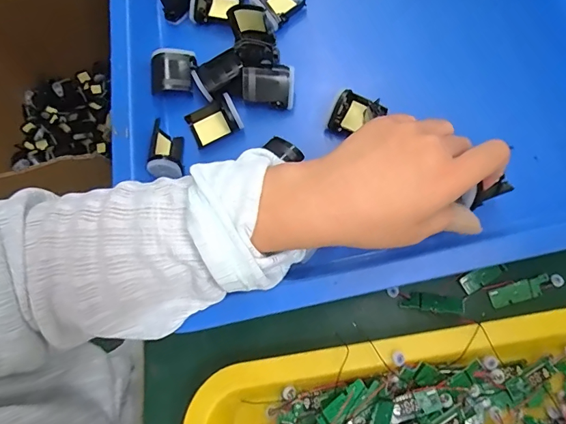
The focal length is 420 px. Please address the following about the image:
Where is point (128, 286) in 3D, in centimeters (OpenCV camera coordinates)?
(-8.2, 3.9, 24.5)

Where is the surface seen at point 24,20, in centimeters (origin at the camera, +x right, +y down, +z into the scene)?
(-55.5, -42.0, 92.2)

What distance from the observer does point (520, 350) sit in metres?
0.283

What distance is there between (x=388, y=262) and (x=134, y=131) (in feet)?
0.679

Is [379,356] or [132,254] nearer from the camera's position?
[132,254]

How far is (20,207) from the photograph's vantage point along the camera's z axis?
10.11 inches

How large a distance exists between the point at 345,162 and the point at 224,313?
0.123 meters

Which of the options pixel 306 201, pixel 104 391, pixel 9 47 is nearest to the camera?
pixel 306 201

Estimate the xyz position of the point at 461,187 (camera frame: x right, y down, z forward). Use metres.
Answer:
(0.100, -0.014, 0.223)

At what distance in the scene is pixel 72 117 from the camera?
1095 mm

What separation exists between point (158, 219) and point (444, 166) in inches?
6.27

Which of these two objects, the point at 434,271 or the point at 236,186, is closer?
the point at 236,186

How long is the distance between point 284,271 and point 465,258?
11.8cm

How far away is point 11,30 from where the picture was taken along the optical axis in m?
0.934

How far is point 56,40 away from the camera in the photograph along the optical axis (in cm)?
99.8

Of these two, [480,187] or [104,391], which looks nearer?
[480,187]

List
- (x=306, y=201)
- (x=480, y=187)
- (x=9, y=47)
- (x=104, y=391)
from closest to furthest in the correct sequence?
(x=306, y=201) → (x=480, y=187) → (x=104, y=391) → (x=9, y=47)

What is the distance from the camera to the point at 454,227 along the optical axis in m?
0.253

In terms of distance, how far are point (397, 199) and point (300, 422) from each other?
0.520 feet

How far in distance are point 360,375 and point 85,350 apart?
0.237 meters

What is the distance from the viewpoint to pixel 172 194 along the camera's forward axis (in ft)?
0.790

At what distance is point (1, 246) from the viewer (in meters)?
0.239

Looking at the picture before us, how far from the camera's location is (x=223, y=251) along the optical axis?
8.69 inches
